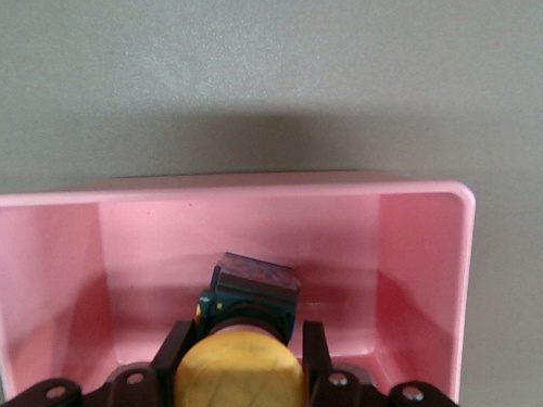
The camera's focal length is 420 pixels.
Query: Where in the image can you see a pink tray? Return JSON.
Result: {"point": [39, 258]}
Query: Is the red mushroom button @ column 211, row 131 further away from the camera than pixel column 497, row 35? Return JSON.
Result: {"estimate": null}
